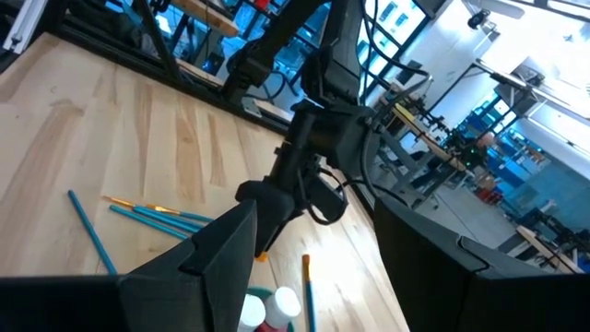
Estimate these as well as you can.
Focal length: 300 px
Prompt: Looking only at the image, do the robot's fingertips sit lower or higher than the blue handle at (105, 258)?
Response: Higher

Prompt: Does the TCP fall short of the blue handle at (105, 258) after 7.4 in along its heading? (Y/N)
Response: N

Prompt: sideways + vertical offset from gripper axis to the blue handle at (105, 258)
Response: Left 19.3 cm / down 13.2 cm

